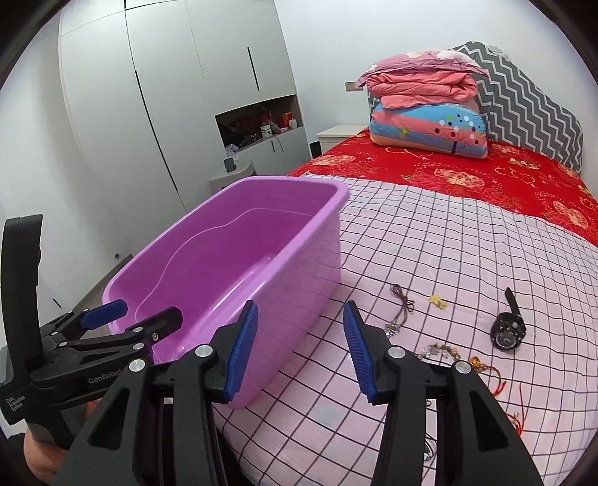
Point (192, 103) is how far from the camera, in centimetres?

~126.9 centimetres.

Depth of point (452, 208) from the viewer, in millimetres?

~548 millimetres.

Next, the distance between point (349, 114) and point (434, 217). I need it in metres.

~1.844 metres.

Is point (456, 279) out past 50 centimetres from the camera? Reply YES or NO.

NO.

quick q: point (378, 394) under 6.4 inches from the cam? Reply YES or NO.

YES.

